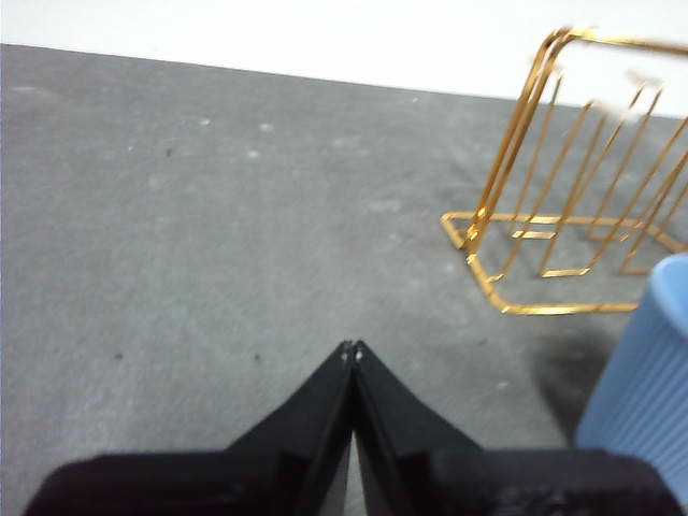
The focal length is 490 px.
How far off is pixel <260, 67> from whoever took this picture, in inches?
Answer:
The camera is 26.5 inches from pixel <260, 67>.
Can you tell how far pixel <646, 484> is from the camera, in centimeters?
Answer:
Estimated at 5.3 centimeters.
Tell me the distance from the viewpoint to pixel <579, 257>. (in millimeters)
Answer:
That's 417 millimeters.
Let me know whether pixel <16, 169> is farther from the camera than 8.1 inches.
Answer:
Yes.
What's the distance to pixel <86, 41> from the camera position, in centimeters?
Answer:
60.1 centimeters or so.
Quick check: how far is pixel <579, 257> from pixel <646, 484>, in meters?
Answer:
0.400 meters or so.
